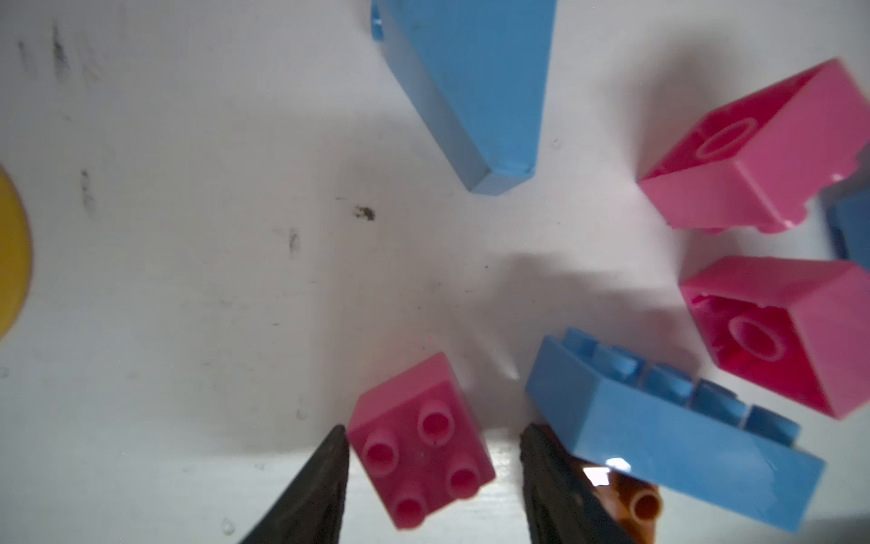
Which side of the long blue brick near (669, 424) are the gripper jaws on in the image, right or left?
Left
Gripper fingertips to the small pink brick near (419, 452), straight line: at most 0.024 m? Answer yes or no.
Yes
